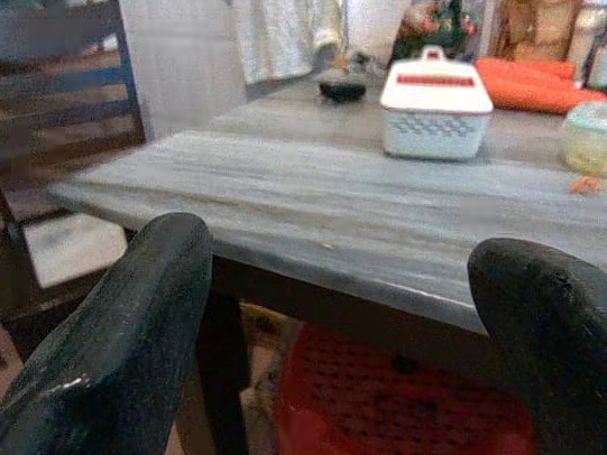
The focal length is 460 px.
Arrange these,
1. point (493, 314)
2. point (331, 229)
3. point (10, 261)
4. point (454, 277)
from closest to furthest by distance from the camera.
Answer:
1. point (493, 314)
2. point (454, 277)
3. point (331, 229)
4. point (10, 261)

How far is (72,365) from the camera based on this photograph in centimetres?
5.9

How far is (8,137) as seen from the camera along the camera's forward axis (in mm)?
982

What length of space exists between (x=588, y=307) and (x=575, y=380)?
0.011 meters

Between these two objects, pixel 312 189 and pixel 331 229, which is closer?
pixel 331 229

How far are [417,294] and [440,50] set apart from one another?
0.503m

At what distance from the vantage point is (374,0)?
88.3cm

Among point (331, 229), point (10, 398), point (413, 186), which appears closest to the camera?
point (10, 398)

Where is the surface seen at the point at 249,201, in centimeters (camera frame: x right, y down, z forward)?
(-4.5, -2.2, 38.4)

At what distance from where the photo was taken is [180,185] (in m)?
0.417

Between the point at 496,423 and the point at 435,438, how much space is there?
69 mm

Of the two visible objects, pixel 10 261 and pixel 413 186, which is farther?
pixel 10 261

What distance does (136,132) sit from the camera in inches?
43.64

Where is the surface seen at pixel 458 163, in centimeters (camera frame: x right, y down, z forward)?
(15.3, -6.4, 44.2)

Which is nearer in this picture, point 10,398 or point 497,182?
point 10,398

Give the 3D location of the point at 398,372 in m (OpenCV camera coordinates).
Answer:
(0.115, 0.175, 0.547)

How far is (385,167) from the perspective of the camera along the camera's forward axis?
0.437 m

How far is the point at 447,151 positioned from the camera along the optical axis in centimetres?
43.7

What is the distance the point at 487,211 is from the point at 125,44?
0.974m

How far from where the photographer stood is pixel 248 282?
35.1 cm

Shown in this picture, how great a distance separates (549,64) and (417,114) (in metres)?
0.397

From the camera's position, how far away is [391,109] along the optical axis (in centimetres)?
42.3

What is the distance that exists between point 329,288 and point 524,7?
0.623 meters
